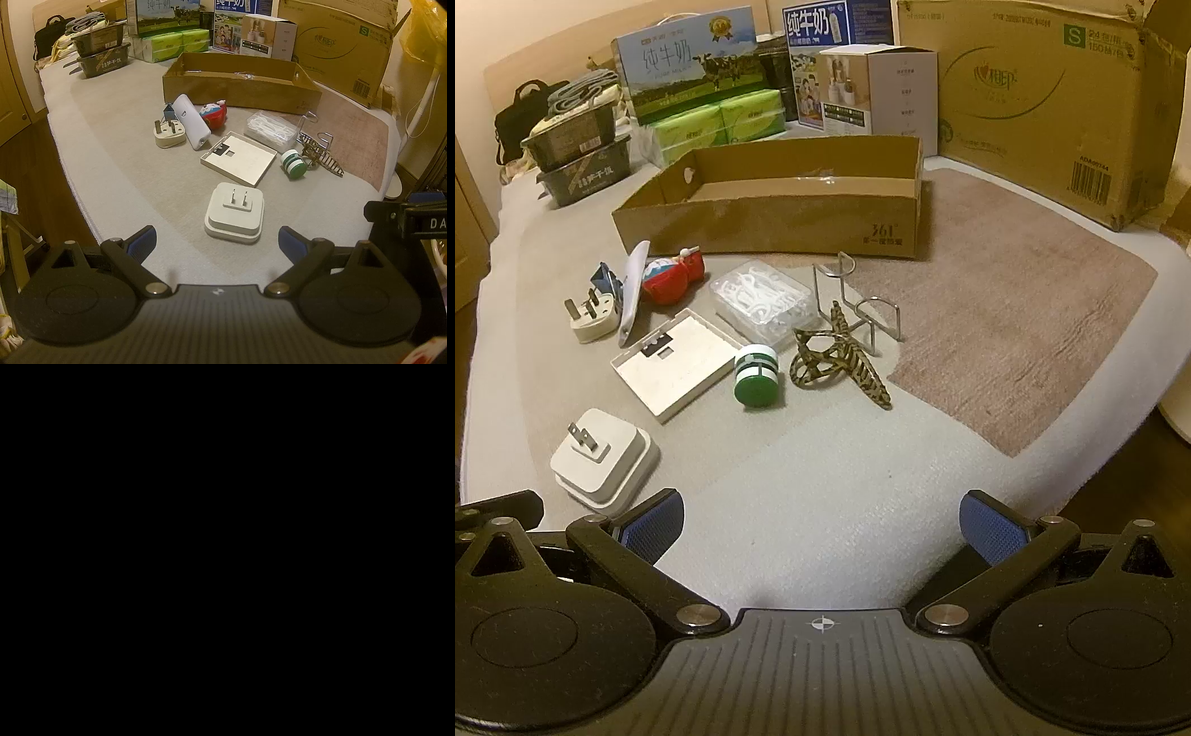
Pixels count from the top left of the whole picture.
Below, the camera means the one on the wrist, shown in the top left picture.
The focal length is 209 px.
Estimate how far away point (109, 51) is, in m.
0.54
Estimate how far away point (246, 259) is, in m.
0.21
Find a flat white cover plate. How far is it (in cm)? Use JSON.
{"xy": [239, 158], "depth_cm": 31.6}
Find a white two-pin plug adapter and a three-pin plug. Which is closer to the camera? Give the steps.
White two-pin plug adapter: pixel (235, 215), depth ≈ 21.8 cm
Three-pin plug: pixel (169, 133), depth ≈ 32.2 cm
Comparison: 21.8 < 32.2
Closer: white two-pin plug adapter
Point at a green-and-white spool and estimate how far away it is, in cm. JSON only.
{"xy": [293, 164], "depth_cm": 28.1}
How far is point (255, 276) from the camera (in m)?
0.20
